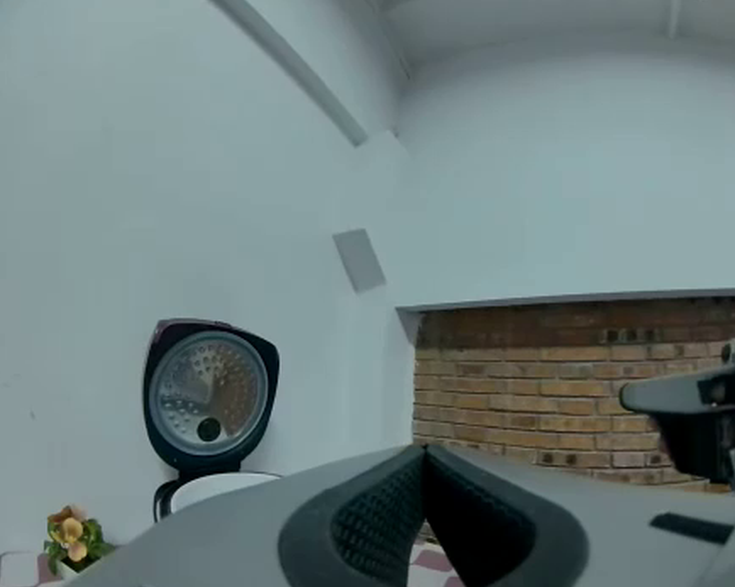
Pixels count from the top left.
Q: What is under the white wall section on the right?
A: A section of brickwork is under the white wall section on the right.
Q: how far is the point at (x=630, y=354) from the point at (x=473, y=163) in real life
A: Around 36.1 in.
Q: The point at (x=512, y=200) vs the point at (x=458, y=166): is the first one farther from the camera? (yes/no)
A: No.
Q: The point at (x=447, y=471) vs the lid at (x=209, y=393): is the first one nearer the camera? (yes/no)
A: Yes.
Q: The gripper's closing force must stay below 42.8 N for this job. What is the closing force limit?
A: The closing force must stay below 42.8 N.
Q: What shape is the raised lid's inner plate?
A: Round
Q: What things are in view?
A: An open rice cooker, a small plant with orange flowers, white walls, a brick wall section, a checked surface and parts of the gripper are in view.
Q: I'd like to know the distance between the point at (x=447, y=471) and the lid at (x=209, y=393).
A: Around 19.5 in.
